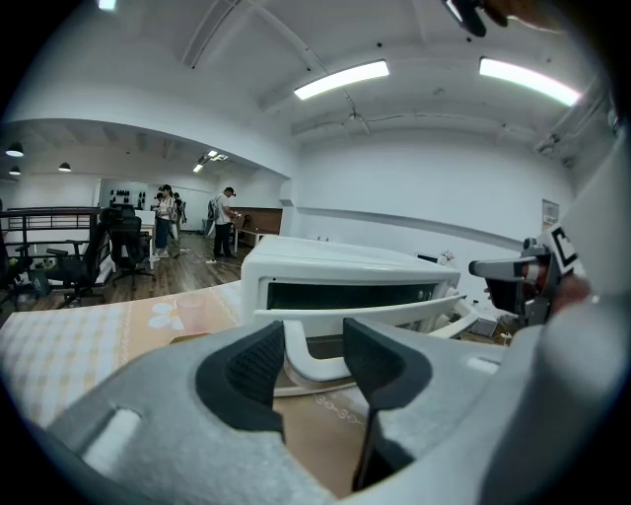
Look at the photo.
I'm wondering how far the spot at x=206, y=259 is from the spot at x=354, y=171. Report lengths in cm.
Around 364.2 centimetres.
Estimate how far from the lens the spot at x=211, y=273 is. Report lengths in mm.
Its depth is about 2301 millimetres.
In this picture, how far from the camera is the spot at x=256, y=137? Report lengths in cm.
Around 234.3 centimetres.
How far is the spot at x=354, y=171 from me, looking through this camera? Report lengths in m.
Maybe 2.623 metres.
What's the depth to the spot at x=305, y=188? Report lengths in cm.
Roughly 330.9 centimetres.
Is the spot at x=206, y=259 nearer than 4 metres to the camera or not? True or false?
true
